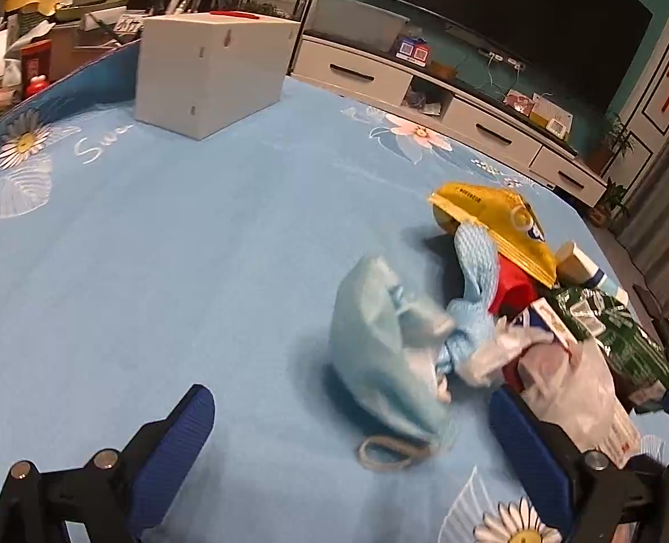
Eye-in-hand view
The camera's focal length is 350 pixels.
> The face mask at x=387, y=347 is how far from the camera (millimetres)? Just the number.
127
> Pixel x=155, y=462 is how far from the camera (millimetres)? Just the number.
68
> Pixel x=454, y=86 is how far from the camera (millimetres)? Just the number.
1563
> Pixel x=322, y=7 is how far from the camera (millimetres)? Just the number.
1429
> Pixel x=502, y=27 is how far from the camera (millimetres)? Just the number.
1452
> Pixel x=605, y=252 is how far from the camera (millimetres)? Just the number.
1736
